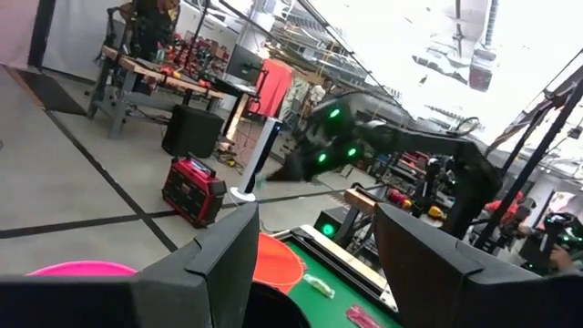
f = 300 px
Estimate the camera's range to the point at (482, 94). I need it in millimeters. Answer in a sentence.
Along the camera's viewing axis, the point at (482, 94) is 4355 mm out.
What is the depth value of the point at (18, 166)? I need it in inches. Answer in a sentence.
The camera is separated from the point at (18, 166) by 81.5 in.
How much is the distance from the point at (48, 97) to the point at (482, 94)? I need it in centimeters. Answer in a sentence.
The real-world distance between the point at (48, 97) and the point at (482, 94) is approximately 582.1 cm.
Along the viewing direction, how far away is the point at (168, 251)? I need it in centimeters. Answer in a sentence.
The distance between the lens and the point at (168, 251) is 192.7 cm.
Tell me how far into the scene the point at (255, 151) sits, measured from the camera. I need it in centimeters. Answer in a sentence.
The estimated depth of the point at (255, 151) from the camera is 324.7 cm.
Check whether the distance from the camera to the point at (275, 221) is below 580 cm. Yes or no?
yes
